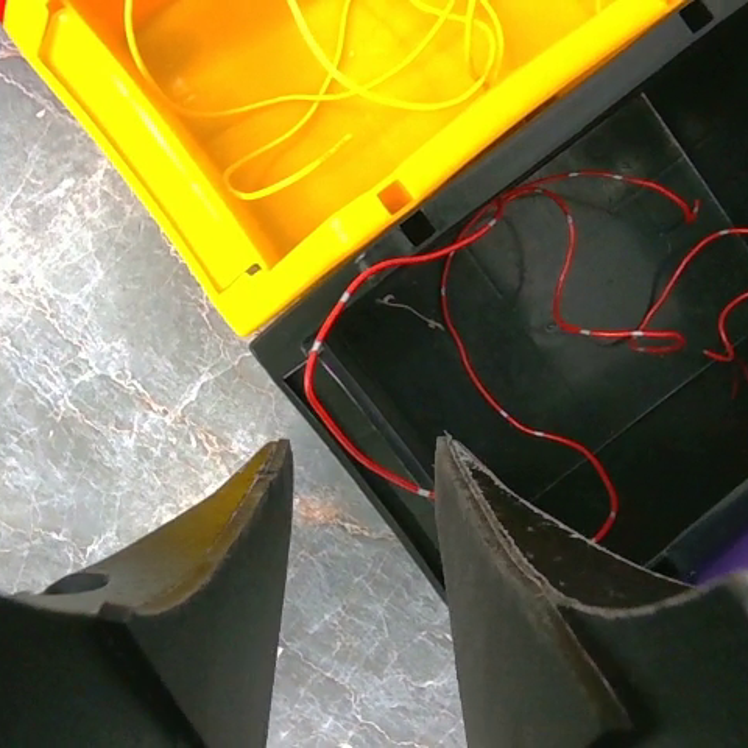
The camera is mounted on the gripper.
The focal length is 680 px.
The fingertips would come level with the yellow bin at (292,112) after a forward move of 14.1 cm.
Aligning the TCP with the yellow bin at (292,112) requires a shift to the left.
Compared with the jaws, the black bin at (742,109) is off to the right.
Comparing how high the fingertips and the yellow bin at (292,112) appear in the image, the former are lower.
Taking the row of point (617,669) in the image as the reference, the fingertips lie above it.
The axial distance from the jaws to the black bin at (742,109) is 11.6 cm.
